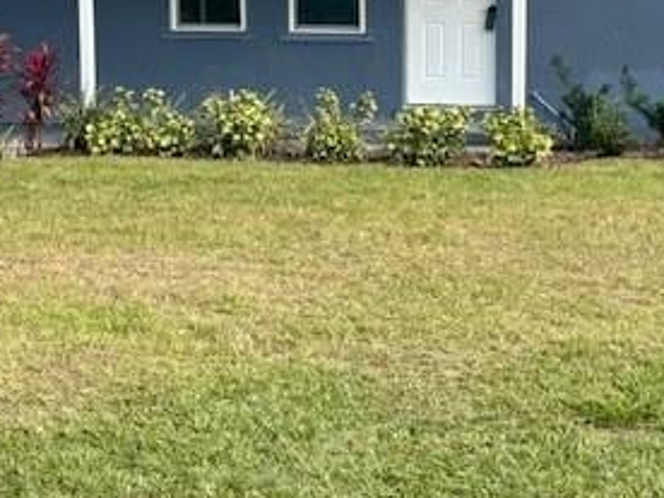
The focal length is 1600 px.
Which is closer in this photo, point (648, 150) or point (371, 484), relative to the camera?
point (371, 484)

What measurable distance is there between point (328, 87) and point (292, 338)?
29.0ft

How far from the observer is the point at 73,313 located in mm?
7068

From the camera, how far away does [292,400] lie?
5.70 meters

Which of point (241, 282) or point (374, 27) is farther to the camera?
point (374, 27)

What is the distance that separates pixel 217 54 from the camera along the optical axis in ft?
51.0

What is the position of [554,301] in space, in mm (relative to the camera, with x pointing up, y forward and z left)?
(-237, 7107, -992)

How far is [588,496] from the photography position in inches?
183

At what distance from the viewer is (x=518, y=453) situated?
5.06 meters

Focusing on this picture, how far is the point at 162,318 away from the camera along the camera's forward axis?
22.9 feet

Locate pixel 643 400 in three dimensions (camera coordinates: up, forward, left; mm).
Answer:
(-526, 5512, -1078)

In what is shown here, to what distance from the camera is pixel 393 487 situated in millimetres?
4805

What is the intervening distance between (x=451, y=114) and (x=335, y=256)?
403cm

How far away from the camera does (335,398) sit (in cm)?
571

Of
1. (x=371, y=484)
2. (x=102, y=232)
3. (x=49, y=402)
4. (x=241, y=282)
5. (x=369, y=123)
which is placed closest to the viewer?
(x=371, y=484)

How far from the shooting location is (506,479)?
4819 millimetres

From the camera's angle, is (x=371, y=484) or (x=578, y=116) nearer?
(x=371, y=484)

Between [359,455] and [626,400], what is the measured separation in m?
1.03

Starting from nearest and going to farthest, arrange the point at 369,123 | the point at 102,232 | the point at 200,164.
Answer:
the point at 102,232
the point at 200,164
the point at 369,123

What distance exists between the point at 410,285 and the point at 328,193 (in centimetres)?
300

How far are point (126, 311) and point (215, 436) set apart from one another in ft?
6.16

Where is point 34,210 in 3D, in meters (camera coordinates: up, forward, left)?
(0.24, 9.98, 1.81)

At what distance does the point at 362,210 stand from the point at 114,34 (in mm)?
6775
